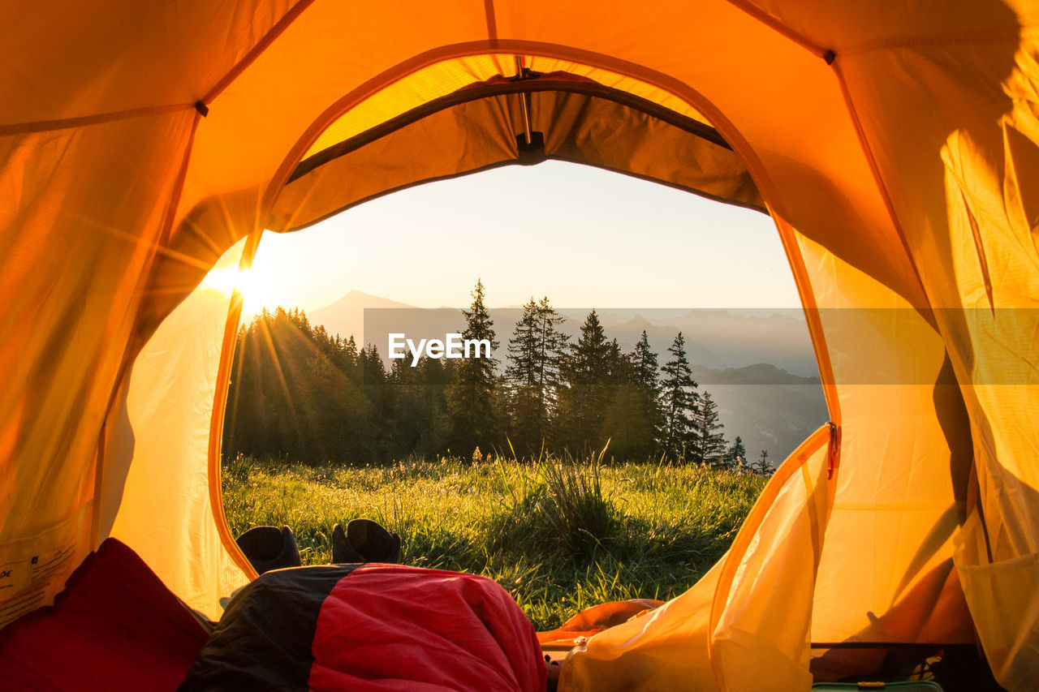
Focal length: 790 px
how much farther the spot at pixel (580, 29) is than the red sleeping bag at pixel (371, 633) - 0.4 m
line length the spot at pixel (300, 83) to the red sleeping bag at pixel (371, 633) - 1.2 m
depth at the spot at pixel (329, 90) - 1.9 m
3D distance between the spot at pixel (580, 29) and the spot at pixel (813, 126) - 0.6 m
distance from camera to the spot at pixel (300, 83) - 1.9 m
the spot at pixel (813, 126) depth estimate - 1.7 m
